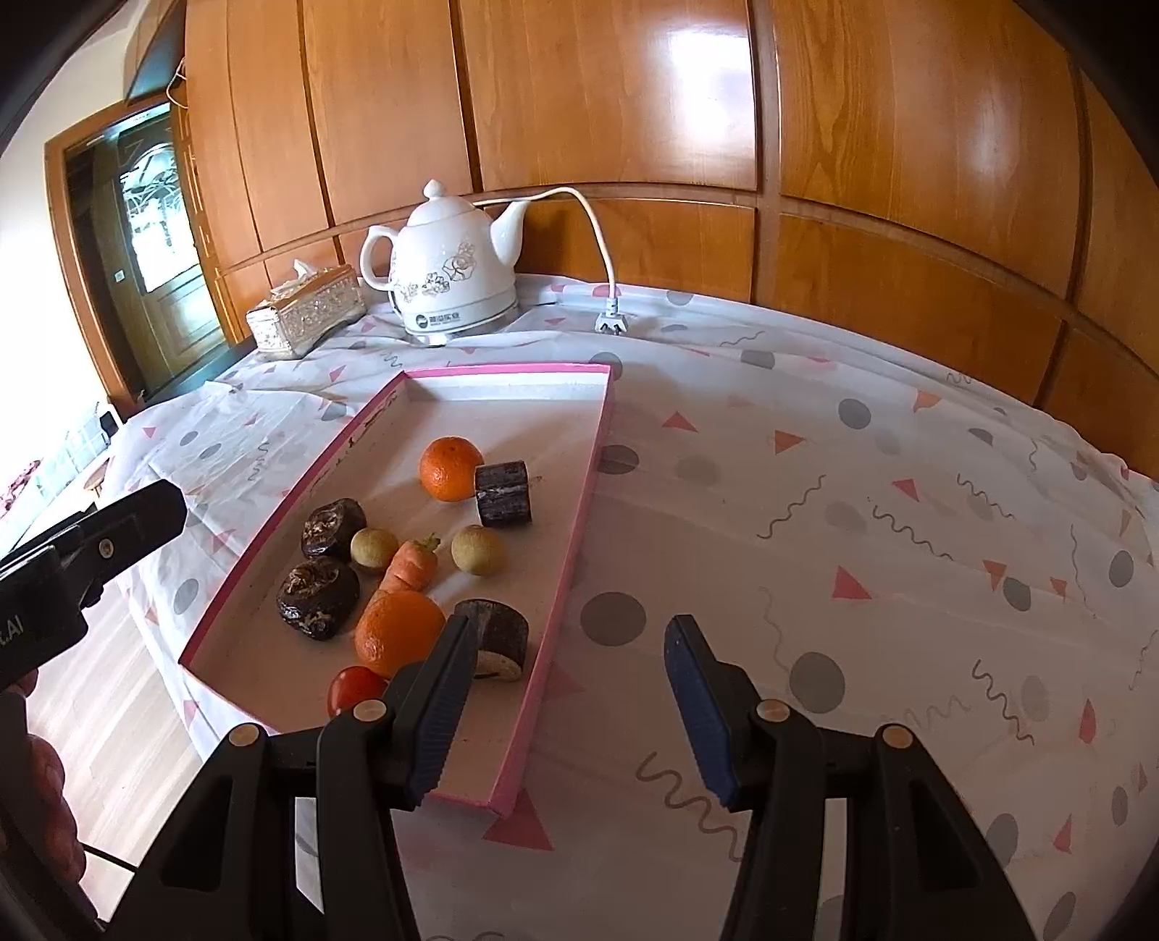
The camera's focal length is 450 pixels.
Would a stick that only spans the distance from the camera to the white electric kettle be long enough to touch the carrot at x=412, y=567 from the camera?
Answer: Yes
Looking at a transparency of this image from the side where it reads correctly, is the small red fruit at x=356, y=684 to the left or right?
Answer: Left
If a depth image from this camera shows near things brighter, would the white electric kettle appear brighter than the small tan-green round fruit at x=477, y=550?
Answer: No
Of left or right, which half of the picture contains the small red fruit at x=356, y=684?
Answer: Left
